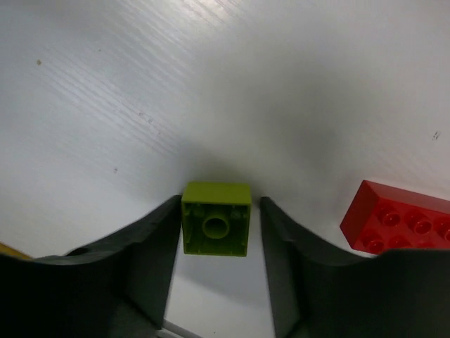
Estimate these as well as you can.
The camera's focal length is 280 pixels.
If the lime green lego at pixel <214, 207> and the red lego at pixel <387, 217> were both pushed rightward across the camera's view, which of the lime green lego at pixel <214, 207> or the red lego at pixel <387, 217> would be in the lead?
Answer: The red lego.
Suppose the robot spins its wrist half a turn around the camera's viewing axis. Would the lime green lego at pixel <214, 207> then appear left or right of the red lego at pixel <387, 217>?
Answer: Right.
